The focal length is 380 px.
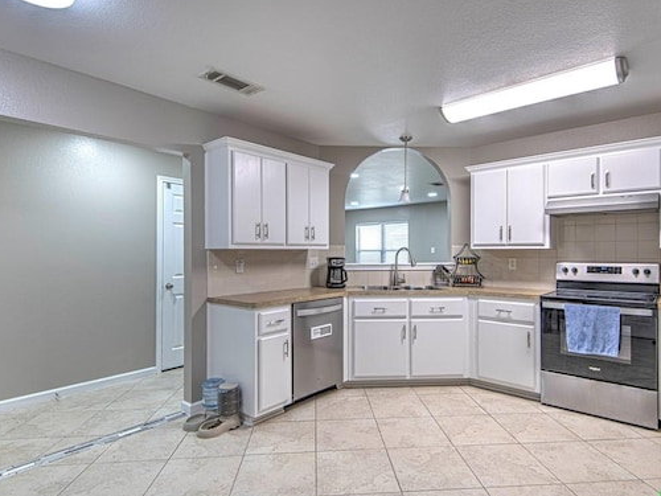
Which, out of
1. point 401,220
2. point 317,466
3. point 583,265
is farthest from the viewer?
point 401,220

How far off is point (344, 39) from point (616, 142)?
262cm

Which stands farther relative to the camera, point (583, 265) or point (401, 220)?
point (401, 220)

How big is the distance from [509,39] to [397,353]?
8.61ft

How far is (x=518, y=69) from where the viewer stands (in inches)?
93.6

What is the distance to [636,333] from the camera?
2.69 metres

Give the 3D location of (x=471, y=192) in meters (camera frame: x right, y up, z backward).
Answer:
(1.43, 0.56, -3.83)

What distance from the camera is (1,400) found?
10.2 ft

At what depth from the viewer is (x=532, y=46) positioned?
2.11 meters

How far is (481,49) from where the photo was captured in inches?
84.5

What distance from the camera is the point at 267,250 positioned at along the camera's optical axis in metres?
3.61

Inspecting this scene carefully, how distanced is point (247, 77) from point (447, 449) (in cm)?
273

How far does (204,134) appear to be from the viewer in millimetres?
3148

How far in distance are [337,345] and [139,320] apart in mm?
2049

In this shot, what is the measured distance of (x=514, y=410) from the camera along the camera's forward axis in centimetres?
300

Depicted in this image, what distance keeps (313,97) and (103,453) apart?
109 inches

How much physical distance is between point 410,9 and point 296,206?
197 cm

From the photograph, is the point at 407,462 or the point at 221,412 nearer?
the point at 407,462

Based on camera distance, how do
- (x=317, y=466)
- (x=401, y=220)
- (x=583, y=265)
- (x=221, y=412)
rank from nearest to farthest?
(x=317, y=466), (x=221, y=412), (x=583, y=265), (x=401, y=220)

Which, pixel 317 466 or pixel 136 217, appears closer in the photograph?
pixel 317 466

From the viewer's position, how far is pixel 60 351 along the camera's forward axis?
11.2ft

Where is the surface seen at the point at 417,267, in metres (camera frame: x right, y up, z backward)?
(0.94, -0.21, -4.11)

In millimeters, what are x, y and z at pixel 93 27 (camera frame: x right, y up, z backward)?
(-1202, 1123, -1996)
